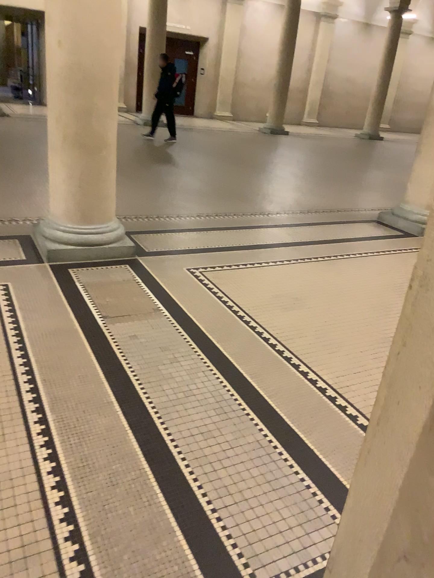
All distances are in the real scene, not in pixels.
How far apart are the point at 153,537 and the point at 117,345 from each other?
129cm

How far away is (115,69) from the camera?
359 cm

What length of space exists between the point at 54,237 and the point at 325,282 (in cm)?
227

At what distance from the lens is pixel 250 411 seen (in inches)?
93.5

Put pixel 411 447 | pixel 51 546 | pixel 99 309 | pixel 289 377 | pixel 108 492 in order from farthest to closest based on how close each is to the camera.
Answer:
1. pixel 99 309
2. pixel 289 377
3. pixel 108 492
4. pixel 51 546
5. pixel 411 447

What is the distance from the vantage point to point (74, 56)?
3.41m

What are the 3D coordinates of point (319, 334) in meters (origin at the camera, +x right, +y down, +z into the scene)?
(0.68, 0.34, 3.19)

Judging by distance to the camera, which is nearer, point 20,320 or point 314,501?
point 314,501

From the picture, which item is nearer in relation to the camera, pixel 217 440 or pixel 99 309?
pixel 217 440

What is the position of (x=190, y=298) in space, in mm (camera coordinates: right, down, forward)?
(-191, 112, 3500)

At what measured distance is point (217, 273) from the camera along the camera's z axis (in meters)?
4.01

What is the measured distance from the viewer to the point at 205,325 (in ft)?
10.3

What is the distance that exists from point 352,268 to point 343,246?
59 centimetres

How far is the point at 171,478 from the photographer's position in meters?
1.92

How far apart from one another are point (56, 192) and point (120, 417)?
2314 millimetres

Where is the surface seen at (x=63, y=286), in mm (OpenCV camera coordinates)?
(-1091, 29, 3434)

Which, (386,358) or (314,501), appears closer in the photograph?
(386,358)

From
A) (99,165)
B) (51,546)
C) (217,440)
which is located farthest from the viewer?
(99,165)

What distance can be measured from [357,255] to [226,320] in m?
2.07

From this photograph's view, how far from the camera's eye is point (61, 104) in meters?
3.56

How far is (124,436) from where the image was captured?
2.12 meters

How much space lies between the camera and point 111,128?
376 cm

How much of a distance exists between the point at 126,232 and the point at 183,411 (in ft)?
8.59
